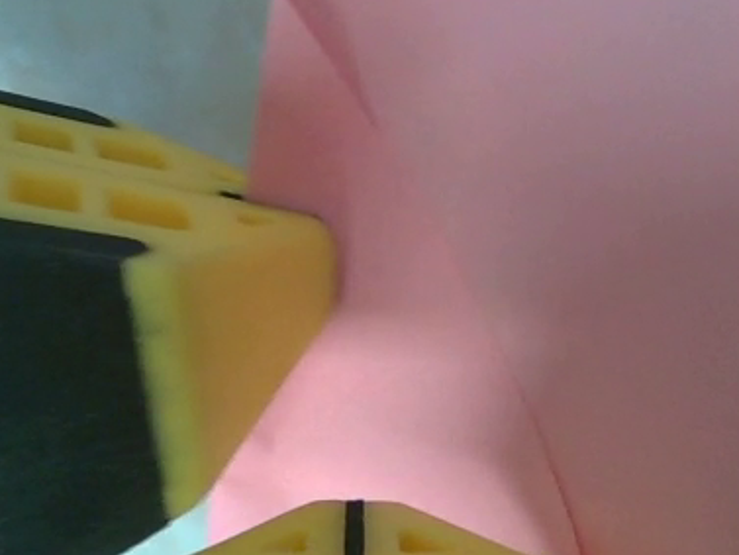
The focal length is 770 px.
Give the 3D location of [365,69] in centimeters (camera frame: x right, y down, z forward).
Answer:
(-0.1, -3.1, 11.5)

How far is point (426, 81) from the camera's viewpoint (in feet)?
0.359

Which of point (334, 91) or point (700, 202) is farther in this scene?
point (334, 91)

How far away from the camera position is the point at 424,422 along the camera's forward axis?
4.59 inches

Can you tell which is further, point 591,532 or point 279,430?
point 279,430

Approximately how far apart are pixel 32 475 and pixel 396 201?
0.061 meters

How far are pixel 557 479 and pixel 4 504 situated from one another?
69 mm

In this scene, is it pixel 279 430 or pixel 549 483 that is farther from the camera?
pixel 279 430

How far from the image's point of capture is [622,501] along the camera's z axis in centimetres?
10.1

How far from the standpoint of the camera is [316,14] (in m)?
0.119

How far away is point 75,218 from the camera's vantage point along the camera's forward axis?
0.082 meters

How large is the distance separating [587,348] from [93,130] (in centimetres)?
7.5

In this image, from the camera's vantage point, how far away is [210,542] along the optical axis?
0.152 meters

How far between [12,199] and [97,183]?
0.034 ft

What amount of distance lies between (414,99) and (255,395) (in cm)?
4.7

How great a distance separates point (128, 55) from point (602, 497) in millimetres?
116

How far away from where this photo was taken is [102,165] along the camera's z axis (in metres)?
0.100

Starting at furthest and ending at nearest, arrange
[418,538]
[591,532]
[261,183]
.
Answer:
[261,183] → [591,532] → [418,538]

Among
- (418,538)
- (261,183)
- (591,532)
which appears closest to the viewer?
(418,538)

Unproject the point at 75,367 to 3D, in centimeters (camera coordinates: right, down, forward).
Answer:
(-3.0, 0.9, 7.8)

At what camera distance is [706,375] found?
0.093 metres

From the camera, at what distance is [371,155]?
0.382 feet

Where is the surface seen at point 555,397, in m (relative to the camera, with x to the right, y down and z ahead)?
(0.025, 0.016, 0.104)
